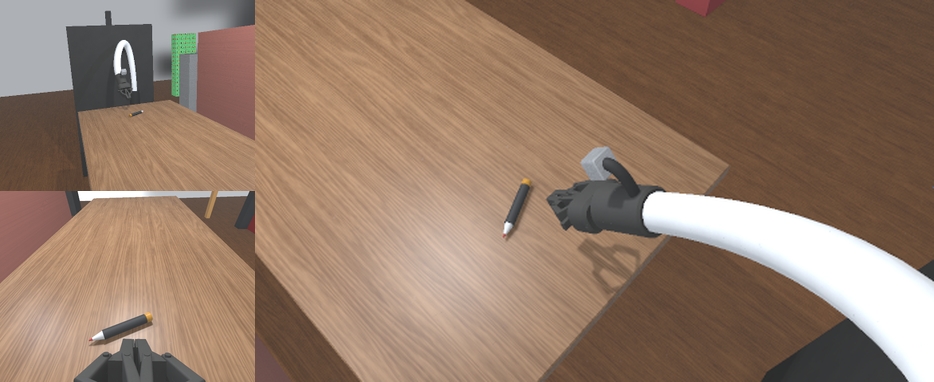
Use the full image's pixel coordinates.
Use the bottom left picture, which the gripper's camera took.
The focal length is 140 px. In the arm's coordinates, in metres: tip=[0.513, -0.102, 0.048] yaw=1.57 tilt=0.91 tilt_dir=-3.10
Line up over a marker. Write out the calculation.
Marker: pixel (123, 327)
Where the gripper would land, going straight down: (134, 376)
Offset right in the picture ≈ -0.015 m
Offset up in the picture ≈ 0.064 m
Picture right, in the arm's axes = (cos(yaw), sin(yaw)) = (cos(1.57), sin(1.57)) = (0.001, 1.000)
Picture up, in the arm's axes = (-sin(yaw), cos(yaw)) = (-1.000, 0.001)
Move = offset right · picture right + offset up · picture up = -0.015 · (0.001, 1.000) + 0.064 · (-1.000, 0.001) = (-0.064, -0.015) m
New position = tip + move = (0.513, -0.102) + (-0.064, -0.015) = (0.449, -0.117) m
Distance to move = √((-0.064)² + (-0.015)²) = 0.066 m
Already lined up (within 0.02 m)? 0.066 ≥ 0.02, so no
